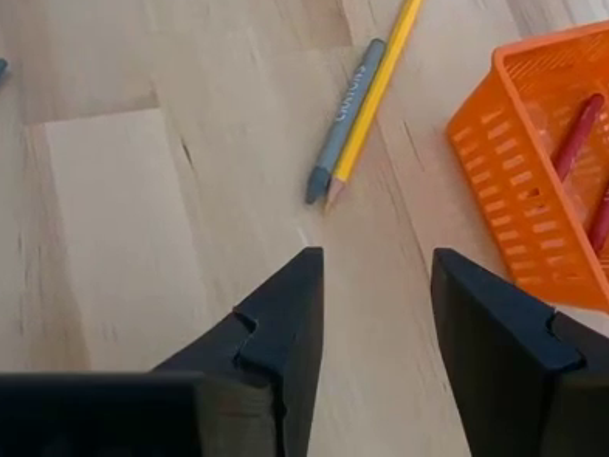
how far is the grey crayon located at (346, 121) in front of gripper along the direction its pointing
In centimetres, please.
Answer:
11.8 centimetres
